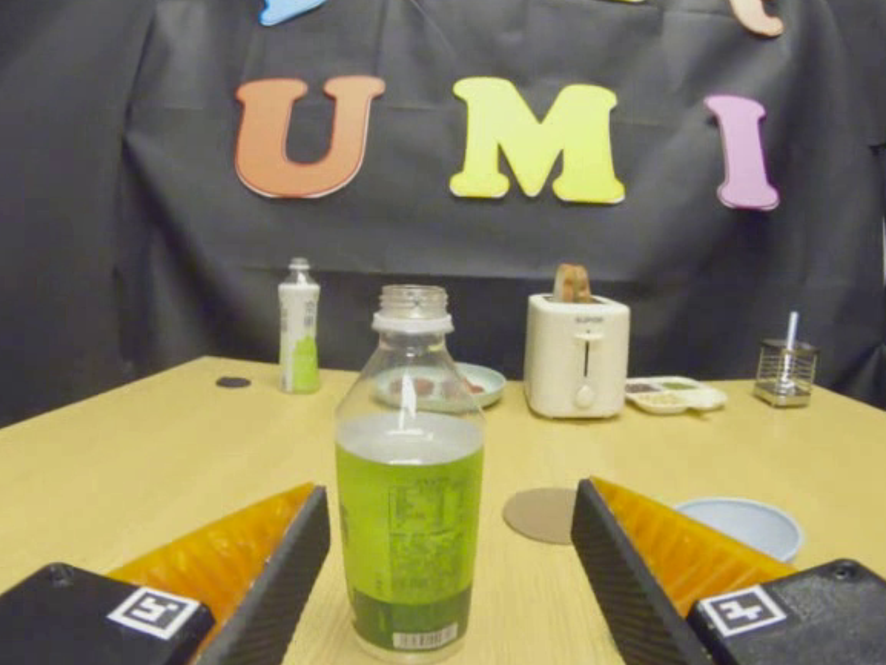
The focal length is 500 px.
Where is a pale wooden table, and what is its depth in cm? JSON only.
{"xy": [105, 469], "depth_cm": 33.2}
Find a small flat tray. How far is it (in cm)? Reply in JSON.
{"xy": [674, 395], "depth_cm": 65.6}
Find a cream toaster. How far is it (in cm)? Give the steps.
Pixel: (576, 354)
Edge pixels: (526, 354), (627, 358)
Apparent size = sqrt((627 - 526)^2 + (358 - 354)^2) = 101 px
Physical size ≈ 13.1 cm
Distance = focal length * physical size / apparent size = 500 * 13.1 / 101 = 64.9 cm
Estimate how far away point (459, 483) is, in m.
0.167
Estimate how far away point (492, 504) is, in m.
0.358
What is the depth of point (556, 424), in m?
0.581
